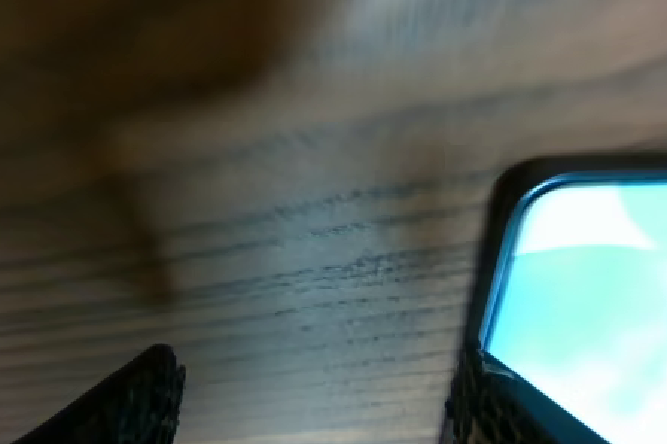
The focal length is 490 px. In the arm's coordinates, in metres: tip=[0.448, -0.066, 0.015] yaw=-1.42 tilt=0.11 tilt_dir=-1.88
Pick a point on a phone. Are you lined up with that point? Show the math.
Phone: pixel (632, 309)
Going straight down, the gripper lands at: (313, 315)
Offset right in the image ≈ 0.070 m
Offset up in the image ≈ 0.003 m
Image right, in the arm's axes = (cos(yaw), sin(yaw)) = (cos(-1.42), sin(-1.42)) = (0.150, -0.989)
Image up, in the arm's axes = (-sin(yaw), cos(yaw)) = (0.989, 0.150)
Move = offset right × image right + offset up × image up = 0.070 × (0.150, -0.989) + 0.003 × (0.989, 0.150) = (0.013, -0.069) m
New position = tip + move = (0.448, -0.066) + (0.013, -0.069) = (0.461, -0.135) m
Length of the move = √(0.013² + (-0.069)²) = 0.070 m
Lined up (within 0.02 m)? 0.070 ≥ 0.02, so no
